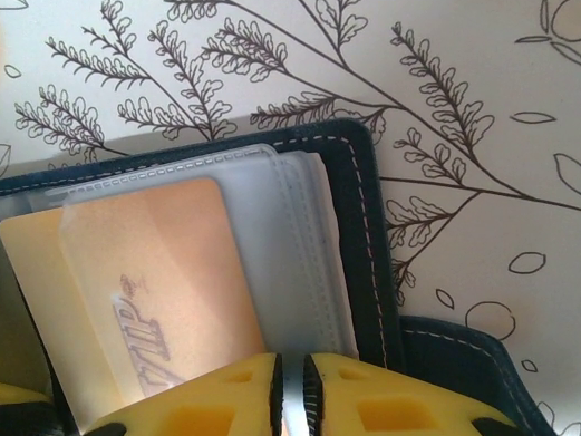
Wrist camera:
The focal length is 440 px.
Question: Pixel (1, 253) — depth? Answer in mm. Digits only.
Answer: 103

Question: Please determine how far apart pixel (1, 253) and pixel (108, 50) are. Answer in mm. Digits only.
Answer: 55

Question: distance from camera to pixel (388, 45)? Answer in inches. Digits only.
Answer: 3.0

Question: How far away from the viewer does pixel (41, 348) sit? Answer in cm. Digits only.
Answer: 10.7

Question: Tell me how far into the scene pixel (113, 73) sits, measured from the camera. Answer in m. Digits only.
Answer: 0.093

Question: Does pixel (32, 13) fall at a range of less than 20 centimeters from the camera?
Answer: yep

